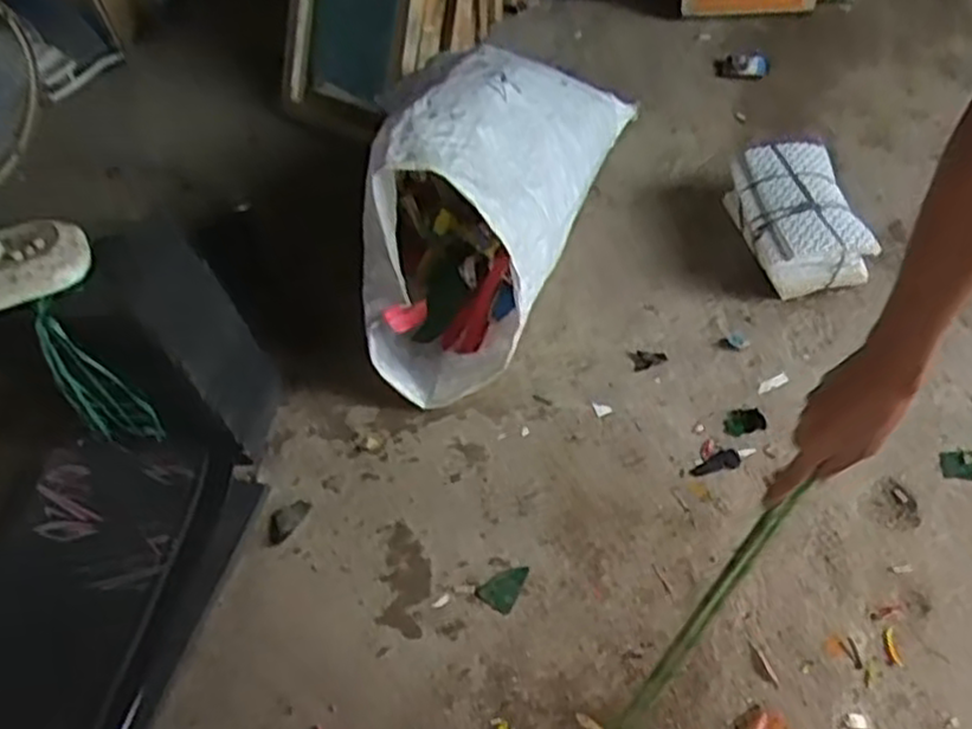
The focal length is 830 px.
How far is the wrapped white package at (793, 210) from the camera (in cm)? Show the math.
Edges: (758, 144), (838, 288)
Real size ~ 28.0 cm
Size in the image = sqrt((838 - 758)**2 + (288 - 144)**2) = 165 px
Distance = focal length * real size / size in the image = 830 * 28.0 / 165 = 140.8 cm
